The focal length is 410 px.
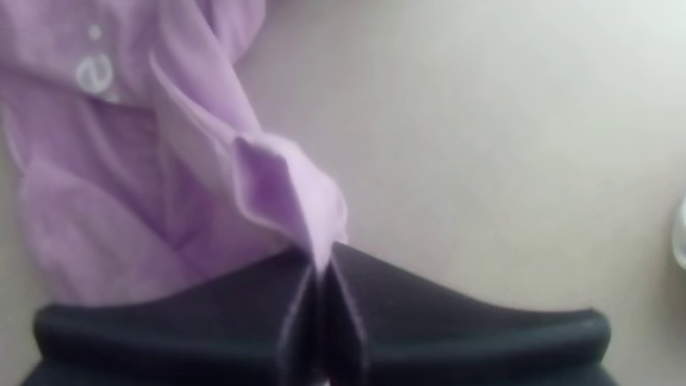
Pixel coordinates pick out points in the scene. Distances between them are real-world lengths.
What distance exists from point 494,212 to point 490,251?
0.019 m

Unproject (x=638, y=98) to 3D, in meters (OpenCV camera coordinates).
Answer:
(0.172, -0.048, 0.186)

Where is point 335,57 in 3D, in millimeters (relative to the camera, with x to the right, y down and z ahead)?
(-4, -67, 195)

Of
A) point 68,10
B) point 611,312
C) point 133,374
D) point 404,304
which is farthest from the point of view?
point 611,312

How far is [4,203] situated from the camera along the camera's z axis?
20.5cm

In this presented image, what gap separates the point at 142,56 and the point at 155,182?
0.197 ft

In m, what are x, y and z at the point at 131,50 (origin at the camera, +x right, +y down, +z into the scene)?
(-0.099, -0.065, 0.165)

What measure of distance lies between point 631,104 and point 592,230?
7.6 centimetres

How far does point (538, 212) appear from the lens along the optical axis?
0.620 feet

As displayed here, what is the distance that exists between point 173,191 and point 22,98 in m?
0.115

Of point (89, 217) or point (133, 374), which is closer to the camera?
point (133, 374)

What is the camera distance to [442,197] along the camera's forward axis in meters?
0.192

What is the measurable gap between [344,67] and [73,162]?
0.487ft

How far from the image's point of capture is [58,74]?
16.4 centimetres

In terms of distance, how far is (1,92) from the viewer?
17.3cm

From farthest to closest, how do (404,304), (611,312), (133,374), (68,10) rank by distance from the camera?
(611,312) > (68,10) > (404,304) > (133,374)

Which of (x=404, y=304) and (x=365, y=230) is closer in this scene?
(x=404, y=304)

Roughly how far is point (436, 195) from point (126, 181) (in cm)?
14.8

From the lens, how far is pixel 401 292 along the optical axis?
6.6 cm

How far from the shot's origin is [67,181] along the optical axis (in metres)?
0.172

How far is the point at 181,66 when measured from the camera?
5.62 inches

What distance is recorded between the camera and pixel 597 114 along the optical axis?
0.188 m
